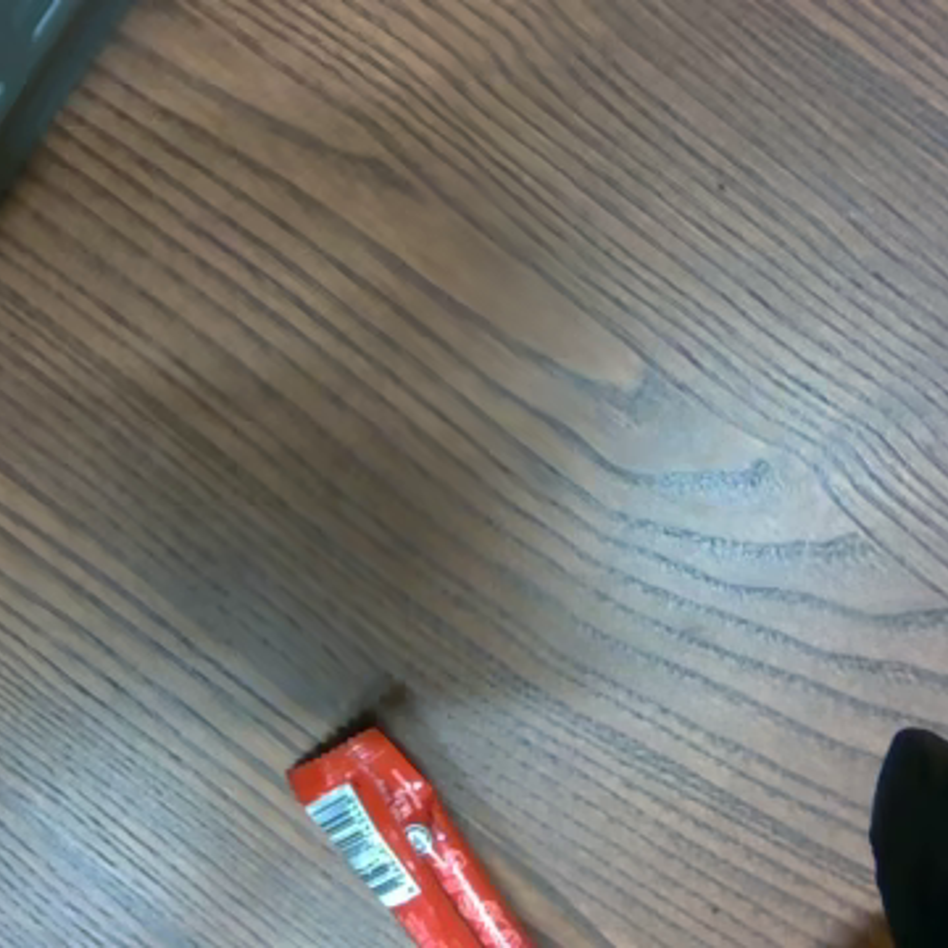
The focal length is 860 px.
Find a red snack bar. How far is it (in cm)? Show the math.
Position in the image: (362, 788)
Edges: (372, 887), (451, 825)
Apparent span = sqrt((451 - 372)**2 + (887 - 825)**2) = 100 px
Physical span ~ 2.6 cm
Depth = focal length * physical span / apparent span = 860 * 2.6 / 100 = 22.4 cm
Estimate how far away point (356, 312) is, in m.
0.21
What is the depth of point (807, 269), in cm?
20.9
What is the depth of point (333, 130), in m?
0.21
